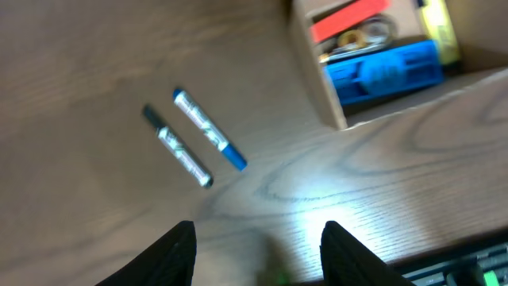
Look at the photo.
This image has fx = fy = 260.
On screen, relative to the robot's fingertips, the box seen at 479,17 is higher.
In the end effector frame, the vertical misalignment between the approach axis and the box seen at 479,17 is 7 cm up.
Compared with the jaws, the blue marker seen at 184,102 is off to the left.
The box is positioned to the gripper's right.
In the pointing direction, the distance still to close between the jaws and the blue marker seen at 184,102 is 26 cm.
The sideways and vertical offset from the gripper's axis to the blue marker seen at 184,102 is 9 cm left and 3 cm down.
